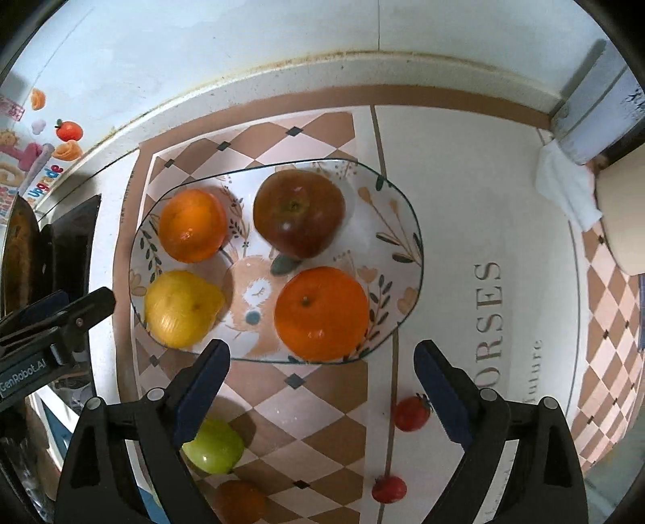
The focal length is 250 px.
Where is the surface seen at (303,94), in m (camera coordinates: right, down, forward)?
(-0.020, -0.205, 0.232)

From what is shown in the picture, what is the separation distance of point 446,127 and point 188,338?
31.0cm

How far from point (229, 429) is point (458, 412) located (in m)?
0.198

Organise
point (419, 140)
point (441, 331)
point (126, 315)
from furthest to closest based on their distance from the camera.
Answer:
point (126, 315), point (419, 140), point (441, 331)

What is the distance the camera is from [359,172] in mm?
184

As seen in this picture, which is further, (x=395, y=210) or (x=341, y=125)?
(x=341, y=125)

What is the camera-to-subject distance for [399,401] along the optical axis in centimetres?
18.3

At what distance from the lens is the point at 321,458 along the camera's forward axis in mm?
186

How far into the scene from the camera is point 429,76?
7.67 inches

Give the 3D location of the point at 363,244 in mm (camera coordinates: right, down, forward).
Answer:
(34, -23, 195)

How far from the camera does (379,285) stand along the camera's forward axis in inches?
7.34

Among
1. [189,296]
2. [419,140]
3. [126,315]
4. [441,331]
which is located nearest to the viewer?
[189,296]

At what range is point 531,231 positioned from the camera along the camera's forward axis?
0.179 meters

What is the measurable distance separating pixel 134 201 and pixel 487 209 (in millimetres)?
414

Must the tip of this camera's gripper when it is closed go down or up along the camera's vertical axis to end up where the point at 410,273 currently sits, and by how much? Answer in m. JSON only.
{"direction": "up", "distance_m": 0.036}

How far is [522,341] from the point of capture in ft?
0.558

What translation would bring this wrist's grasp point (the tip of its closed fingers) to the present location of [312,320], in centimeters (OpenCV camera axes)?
(-0.6, -1.0, 1.4)

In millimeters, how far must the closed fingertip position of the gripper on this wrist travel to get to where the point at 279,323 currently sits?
37

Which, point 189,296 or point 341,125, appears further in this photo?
point 341,125

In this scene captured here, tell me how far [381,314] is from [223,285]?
137 millimetres

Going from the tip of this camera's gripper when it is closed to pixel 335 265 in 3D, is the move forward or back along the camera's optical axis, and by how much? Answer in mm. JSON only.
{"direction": "forward", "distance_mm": 68}

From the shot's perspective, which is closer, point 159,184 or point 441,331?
point 441,331

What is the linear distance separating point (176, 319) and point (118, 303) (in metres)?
0.181

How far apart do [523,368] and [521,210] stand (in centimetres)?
15.4

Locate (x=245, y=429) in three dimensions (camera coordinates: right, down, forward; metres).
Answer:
(-0.073, 0.151, 0.199)

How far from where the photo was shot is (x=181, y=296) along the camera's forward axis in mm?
158

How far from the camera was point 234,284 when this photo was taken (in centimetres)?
20.9
